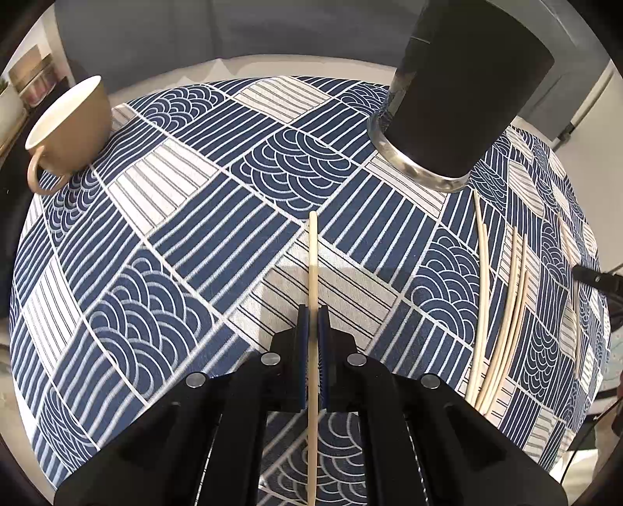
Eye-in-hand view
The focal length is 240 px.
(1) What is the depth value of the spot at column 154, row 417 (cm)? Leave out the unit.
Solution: 4.5
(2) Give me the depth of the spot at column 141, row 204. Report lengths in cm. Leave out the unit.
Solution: 13.9
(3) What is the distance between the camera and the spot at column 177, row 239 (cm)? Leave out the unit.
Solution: 13.4
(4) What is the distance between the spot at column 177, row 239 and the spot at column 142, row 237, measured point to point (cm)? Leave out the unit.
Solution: 2.8
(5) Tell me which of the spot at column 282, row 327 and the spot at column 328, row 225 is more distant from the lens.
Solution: spot at column 328, row 225
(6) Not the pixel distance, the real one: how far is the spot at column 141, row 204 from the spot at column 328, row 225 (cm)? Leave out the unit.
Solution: 13.5
